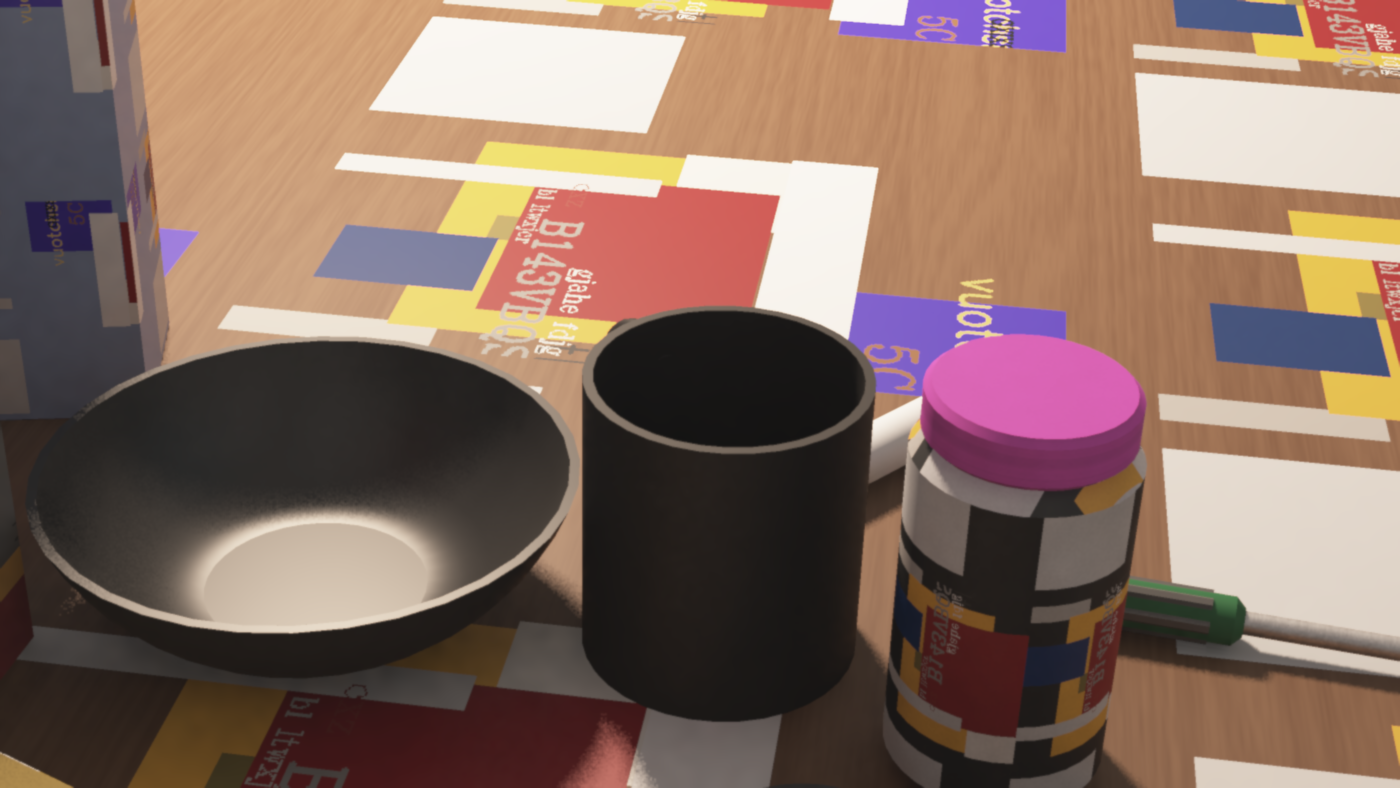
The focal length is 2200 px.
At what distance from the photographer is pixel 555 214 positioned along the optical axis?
2.956 feet

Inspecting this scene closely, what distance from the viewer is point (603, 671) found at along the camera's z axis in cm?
63.6

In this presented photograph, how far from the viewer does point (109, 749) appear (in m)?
0.606

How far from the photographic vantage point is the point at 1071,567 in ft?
1.796

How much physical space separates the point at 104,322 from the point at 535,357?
6.05 inches

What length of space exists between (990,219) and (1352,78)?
25.3 cm

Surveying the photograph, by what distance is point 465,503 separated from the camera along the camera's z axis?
0.692m

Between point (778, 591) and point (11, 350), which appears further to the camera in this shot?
point (11, 350)

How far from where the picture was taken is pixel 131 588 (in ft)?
2.127

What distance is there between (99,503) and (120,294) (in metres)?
0.095

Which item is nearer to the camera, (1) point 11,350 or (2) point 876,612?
(2) point 876,612

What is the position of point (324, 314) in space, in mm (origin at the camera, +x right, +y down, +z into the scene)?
(-140, -30, 822)

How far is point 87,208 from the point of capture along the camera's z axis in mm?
714

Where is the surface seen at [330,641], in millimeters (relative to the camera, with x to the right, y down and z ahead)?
(-98, 66, 585)

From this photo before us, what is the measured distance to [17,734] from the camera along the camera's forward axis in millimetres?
610

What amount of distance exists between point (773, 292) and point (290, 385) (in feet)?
0.701

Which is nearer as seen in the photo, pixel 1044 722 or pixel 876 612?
pixel 1044 722
